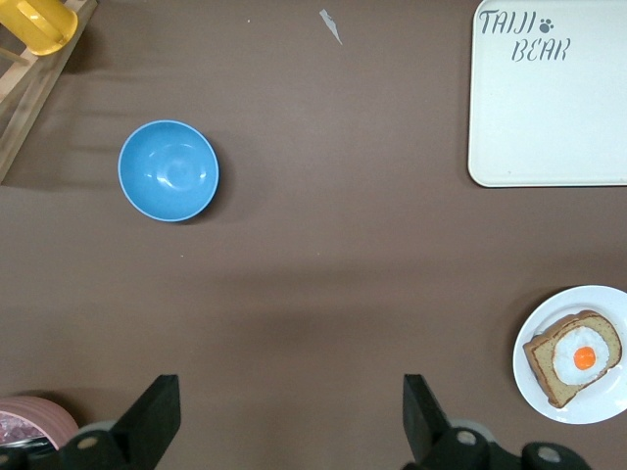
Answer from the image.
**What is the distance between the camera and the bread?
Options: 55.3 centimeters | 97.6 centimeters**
55.3 centimeters

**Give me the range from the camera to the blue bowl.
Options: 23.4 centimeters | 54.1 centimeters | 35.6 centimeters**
54.1 centimeters

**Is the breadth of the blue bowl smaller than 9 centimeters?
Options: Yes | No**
No

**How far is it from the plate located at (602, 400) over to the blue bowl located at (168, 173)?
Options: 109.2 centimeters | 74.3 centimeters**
74.3 centimeters

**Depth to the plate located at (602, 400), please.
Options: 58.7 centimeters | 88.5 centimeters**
58.7 centimeters

